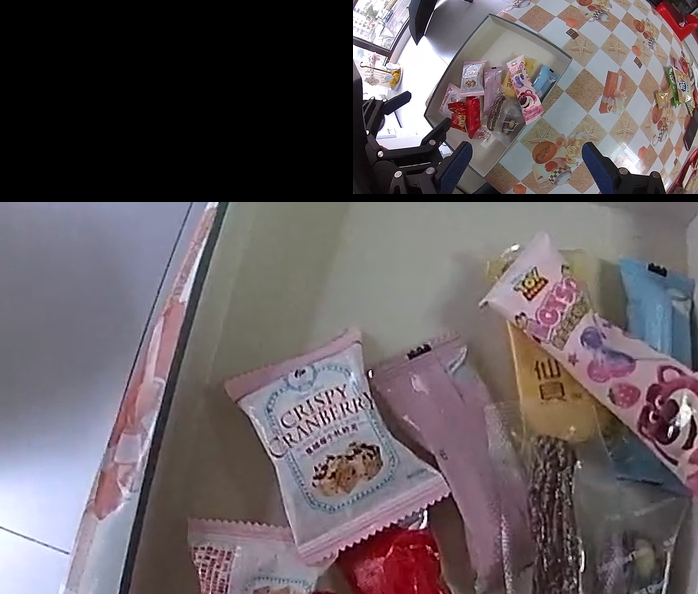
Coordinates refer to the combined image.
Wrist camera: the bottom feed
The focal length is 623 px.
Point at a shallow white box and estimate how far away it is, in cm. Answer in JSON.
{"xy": [415, 223], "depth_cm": 25.9}
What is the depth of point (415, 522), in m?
0.220
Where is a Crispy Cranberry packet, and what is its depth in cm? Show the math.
Location: (329, 446)
Edges: (300, 356), (378, 531)
Apparent size = √((378 - 300)² + (531 - 356)²) = 192 px
Physical size ≈ 7.5 cm
Distance = focal length · physical size / apparent size = 623 · 7.5 / 192 = 24.3 cm
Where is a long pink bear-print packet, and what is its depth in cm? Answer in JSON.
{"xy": [627, 374], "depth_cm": 19.4}
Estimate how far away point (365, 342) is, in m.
0.253
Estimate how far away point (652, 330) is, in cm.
22.1
